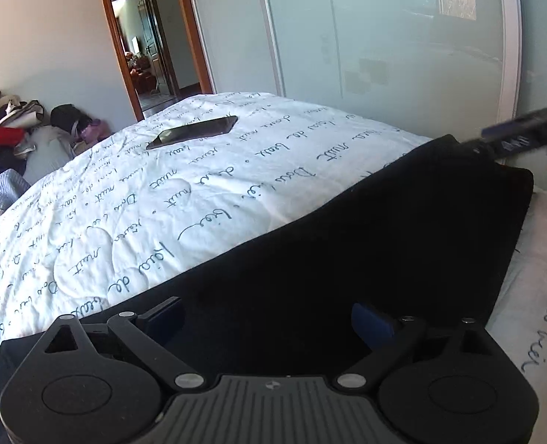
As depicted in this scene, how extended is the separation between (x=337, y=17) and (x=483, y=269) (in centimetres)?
70.1

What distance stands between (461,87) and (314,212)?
47.7 cm

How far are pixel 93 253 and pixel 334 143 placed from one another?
0.30 meters

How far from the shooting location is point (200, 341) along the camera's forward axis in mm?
151

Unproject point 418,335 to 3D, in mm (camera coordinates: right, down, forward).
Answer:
(49, 37, 78)

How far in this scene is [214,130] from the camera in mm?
421

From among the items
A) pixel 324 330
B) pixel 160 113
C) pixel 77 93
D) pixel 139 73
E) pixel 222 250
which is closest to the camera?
pixel 324 330

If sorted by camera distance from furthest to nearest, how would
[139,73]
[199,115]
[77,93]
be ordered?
[139,73], [77,93], [199,115]

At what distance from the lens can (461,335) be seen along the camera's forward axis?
0.237 ft

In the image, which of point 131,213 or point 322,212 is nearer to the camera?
point 322,212

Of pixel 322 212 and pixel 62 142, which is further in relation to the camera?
pixel 62 142

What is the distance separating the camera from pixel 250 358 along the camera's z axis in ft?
0.45

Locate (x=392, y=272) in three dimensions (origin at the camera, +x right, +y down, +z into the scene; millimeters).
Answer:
(74, 31, 160)

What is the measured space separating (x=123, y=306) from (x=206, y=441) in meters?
0.17

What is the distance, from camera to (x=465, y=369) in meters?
0.05

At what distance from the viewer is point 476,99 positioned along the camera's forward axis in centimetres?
39.7

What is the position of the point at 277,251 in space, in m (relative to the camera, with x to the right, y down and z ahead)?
(0.003, 0.021, 0.193)

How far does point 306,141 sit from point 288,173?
73 millimetres

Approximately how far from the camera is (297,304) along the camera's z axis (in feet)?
0.52

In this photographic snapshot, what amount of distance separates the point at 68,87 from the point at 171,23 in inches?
85.41

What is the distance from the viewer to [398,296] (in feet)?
0.48

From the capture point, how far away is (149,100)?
11.601 feet

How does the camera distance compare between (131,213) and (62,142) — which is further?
(62,142)
